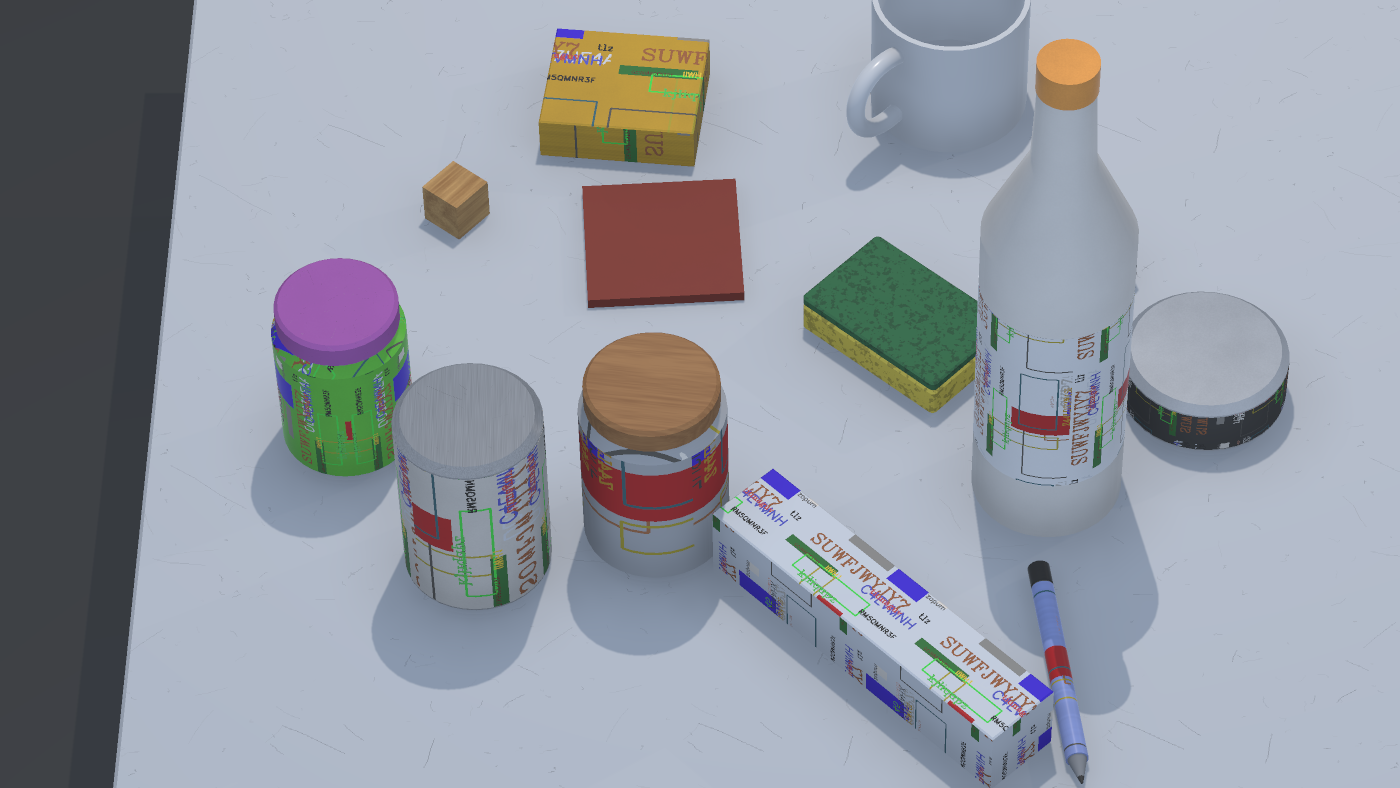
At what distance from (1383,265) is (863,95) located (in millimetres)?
288

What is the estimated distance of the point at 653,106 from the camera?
2680 mm

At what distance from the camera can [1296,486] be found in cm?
253.4

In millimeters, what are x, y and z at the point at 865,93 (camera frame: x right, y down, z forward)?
(87, -159, 2640)

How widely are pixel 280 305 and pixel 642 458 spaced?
0.21m

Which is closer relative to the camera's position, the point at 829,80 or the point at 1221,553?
the point at 1221,553

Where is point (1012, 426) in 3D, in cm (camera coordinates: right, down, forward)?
(15.4, 1.6, 246.0)

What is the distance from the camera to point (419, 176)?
8.814 feet

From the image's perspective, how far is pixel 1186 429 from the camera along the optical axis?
8.318 feet

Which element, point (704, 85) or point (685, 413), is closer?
point (685, 413)

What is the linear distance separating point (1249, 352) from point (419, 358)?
42.9 centimetres

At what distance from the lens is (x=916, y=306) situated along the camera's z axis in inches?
101.80

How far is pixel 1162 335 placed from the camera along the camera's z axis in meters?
2.56

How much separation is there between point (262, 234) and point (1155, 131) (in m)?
0.48

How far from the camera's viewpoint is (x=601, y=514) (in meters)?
2.48

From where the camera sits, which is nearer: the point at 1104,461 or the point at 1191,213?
the point at 1104,461

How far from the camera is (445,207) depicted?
2.65 meters

